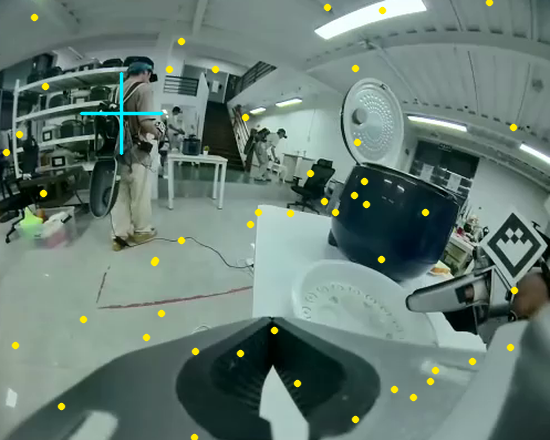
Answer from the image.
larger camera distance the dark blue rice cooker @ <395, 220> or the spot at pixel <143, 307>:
The spot at pixel <143, 307>
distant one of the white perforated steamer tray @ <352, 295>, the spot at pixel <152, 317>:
The spot at pixel <152, 317>
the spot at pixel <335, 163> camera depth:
145.7 inches
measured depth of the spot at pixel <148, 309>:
30.5 inches
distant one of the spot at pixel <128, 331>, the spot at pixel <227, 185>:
The spot at pixel <227, 185>
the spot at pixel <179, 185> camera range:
105.4 inches
